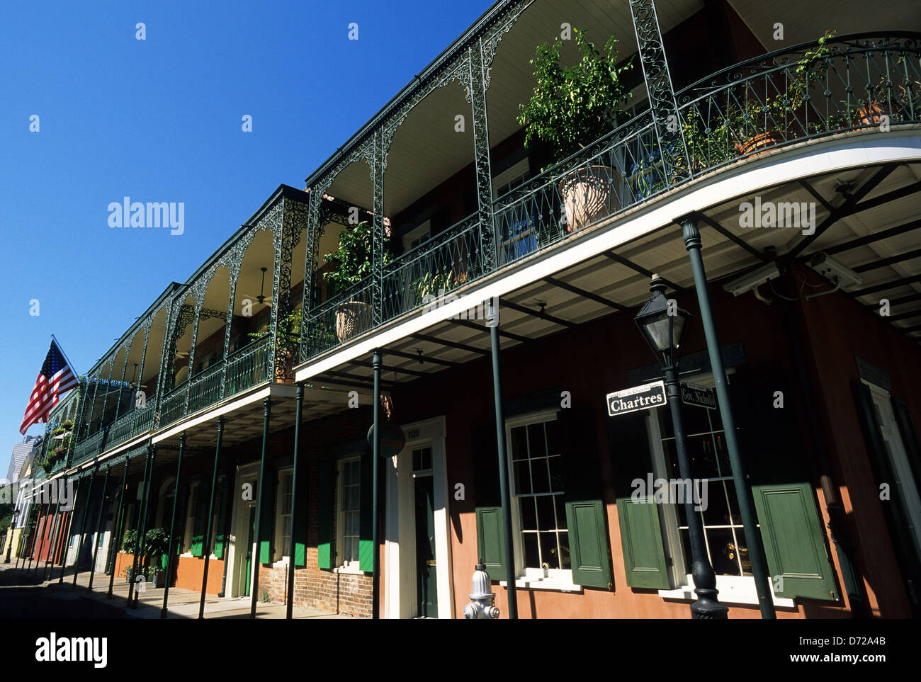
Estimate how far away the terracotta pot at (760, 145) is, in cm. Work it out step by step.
Edges: (737, 150), (779, 134)
Actual size ≈ 37.0 cm
Size in the image = √((779 - 737)² + (150 - 134)²) = 45 px
Focal length ≈ 520 px
Distance from the camera = focal length · actual size / size in the image = 520 · 37.0 / 45 = 427.6 cm
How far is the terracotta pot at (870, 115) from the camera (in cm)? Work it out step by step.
Edges: (856, 113), (885, 113)
Actual size ≈ 21.8 cm
Size in the image = 885 - 856 = 29 px
Distance from the camera = focal length · actual size / size in the image = 520 · 21.8 / 29 = 390.9 cm
